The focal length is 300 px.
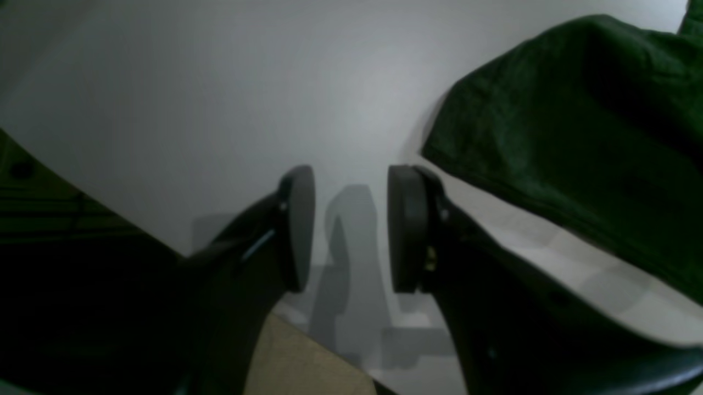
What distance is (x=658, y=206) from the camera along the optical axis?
15.0 centimetres

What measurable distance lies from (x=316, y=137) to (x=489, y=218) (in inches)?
4.22

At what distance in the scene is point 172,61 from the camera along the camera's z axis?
17.3 cm

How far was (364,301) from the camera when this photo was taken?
0.17 m

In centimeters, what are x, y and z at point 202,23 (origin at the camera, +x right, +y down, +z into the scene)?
(-8.9, -10.2, 17.0)

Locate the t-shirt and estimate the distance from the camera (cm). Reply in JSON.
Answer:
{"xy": [576, 126], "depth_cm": 15.7}

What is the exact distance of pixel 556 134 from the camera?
158mm

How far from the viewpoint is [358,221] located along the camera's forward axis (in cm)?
16.6

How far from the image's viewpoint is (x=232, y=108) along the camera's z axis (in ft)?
0.56

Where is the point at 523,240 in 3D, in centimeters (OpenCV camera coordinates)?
(9.2, 2.2, 16.5)

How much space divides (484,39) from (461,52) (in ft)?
0.04

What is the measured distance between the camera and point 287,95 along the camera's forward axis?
16.8cm

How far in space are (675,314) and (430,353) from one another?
0.13 meters

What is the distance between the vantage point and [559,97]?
15.7 cm

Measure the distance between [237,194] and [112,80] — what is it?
104mm
